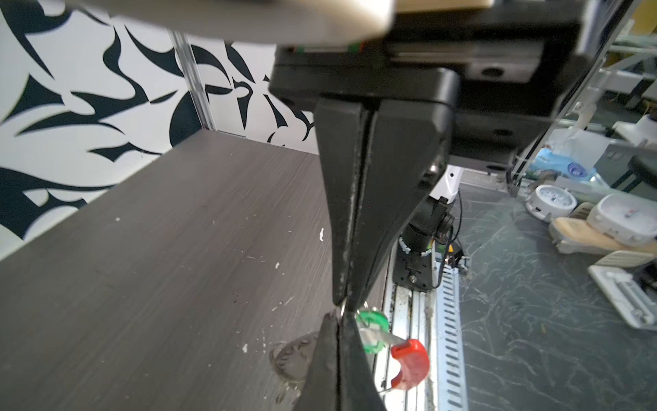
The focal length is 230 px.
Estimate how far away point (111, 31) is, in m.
0.553
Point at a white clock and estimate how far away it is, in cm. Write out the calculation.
Position in the image: (551, 203)
Endpoints: (538, 218), (563, 188)
Size in pixels = sqrt((563 - 538)^2 + (218 - 188)^2) = 39 px
True size: about 9.6 cm
Distance = focal length * true size / size in pixels = 230 * 9.6 / 39 = 56.6 cm
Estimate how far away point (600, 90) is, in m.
0.475
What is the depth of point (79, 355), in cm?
33.5
